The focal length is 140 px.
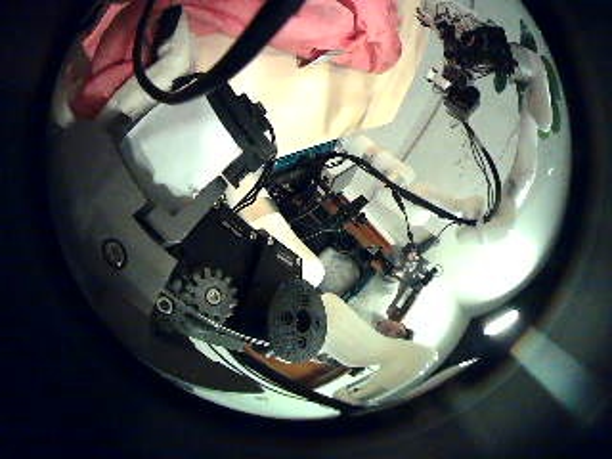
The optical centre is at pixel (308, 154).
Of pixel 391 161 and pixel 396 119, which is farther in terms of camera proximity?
pixel 396 119

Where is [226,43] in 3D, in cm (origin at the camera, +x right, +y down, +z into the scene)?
(-10.8, -14.8, 14.3)

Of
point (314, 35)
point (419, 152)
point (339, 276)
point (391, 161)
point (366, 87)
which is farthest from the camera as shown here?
point (419, 152)

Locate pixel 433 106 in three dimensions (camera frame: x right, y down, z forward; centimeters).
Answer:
(94.2, -36.8, 83.6)

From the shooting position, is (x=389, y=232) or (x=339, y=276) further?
(x=389, y=232)

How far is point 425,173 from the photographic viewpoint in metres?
1.038

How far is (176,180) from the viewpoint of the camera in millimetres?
215

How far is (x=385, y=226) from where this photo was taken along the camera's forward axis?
4.987 feet

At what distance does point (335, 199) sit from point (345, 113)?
26.2 centimetres

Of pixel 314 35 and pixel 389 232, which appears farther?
pixel 389 232

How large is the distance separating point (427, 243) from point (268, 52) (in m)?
1.921

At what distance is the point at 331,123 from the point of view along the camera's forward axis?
405 mm

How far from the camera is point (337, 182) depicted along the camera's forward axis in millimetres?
1426

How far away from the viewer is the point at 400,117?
106.8 cm

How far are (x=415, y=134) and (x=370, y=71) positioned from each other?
3.357 feet

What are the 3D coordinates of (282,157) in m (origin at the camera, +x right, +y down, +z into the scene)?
(-0.081, 0.009, 0.447)

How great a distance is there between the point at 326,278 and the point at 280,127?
2.453 feet

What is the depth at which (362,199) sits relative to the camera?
15.84 inches

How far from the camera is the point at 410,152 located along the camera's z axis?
109.9 centimetres

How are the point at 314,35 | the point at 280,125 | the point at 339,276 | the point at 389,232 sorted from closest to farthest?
the point at 314,35, the point at 280,125, the point at 339,276, the point at 389,232

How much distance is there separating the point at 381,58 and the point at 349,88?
0.116 m

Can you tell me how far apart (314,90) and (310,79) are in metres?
0.030

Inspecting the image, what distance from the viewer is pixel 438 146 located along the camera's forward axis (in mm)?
892
